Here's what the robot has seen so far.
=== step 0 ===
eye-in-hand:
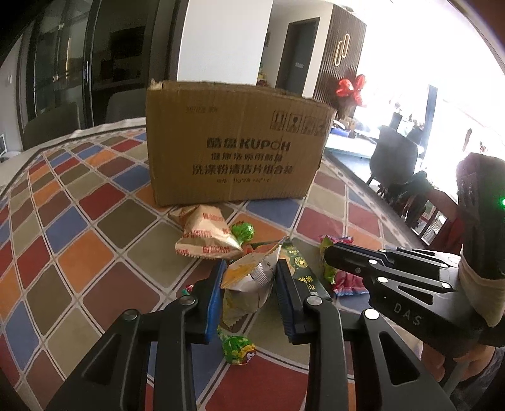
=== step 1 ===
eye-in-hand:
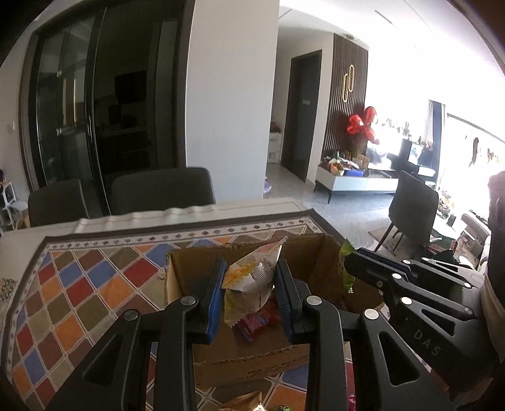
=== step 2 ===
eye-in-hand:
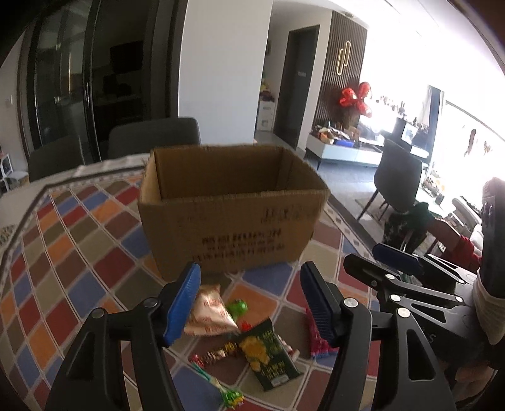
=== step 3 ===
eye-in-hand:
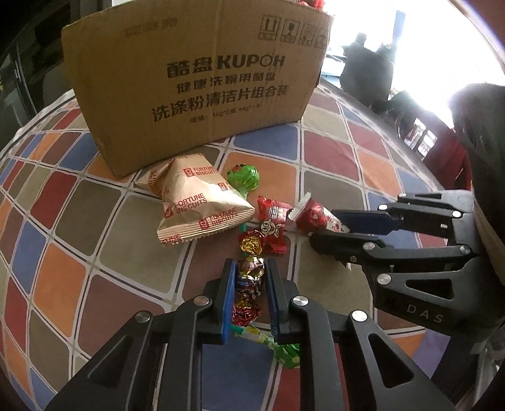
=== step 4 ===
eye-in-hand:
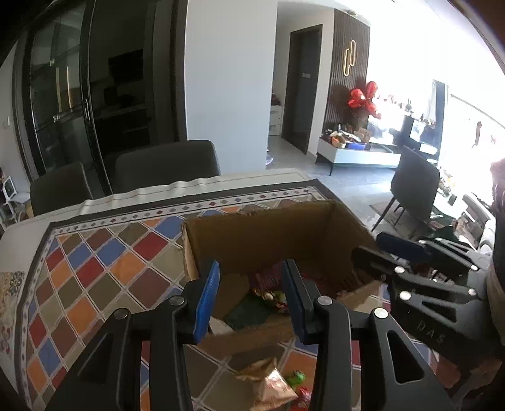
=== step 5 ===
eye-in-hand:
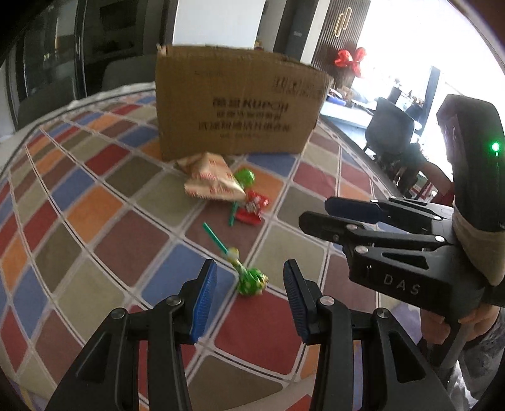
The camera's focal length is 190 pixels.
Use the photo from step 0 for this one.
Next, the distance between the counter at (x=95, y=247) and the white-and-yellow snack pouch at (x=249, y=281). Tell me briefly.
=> Roughly 198 mm.
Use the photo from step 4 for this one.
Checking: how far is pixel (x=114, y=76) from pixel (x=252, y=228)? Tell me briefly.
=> About 3548 mm, straight-line.
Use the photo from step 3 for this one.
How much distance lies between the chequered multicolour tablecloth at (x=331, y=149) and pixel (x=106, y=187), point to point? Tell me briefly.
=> approx 250 mm
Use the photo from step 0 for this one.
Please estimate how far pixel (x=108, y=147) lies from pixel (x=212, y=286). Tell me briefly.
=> The distance is about 474 mm.
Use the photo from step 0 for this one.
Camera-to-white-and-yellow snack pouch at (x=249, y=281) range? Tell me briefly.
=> Estimated at 101 mm.
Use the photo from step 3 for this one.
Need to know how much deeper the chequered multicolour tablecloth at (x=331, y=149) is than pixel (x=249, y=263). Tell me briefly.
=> Roughly 96 mm.
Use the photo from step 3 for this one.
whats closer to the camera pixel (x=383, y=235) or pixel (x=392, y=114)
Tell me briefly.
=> I'd say pixel (x=383, y=235).
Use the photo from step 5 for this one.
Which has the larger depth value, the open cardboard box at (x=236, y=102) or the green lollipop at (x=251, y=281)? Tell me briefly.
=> I think the open cardboard box.
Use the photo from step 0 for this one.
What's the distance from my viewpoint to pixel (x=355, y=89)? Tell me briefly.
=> Its depth is about 2029 mm.
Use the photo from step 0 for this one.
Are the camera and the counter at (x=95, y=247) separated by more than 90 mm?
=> Yes.
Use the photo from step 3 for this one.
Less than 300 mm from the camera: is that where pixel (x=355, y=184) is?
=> Yes.
